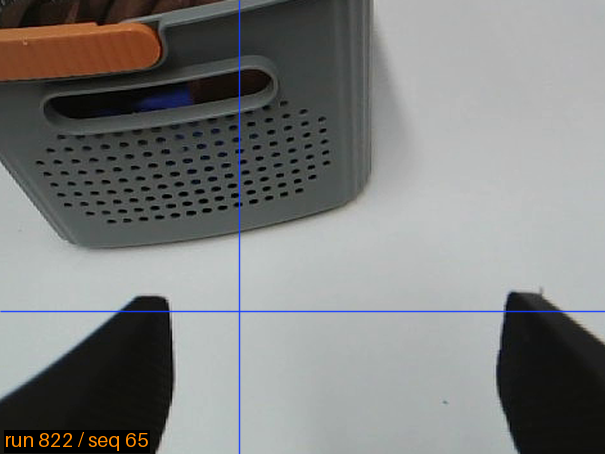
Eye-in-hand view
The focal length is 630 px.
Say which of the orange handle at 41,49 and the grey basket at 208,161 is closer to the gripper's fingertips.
the orange handle

